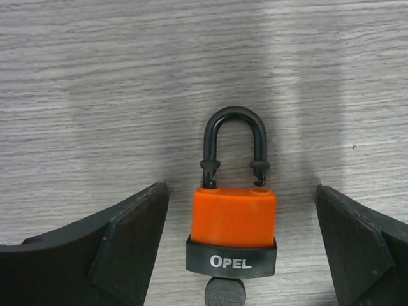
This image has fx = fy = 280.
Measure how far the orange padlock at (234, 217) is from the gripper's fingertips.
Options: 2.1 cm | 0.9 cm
2.1 cm
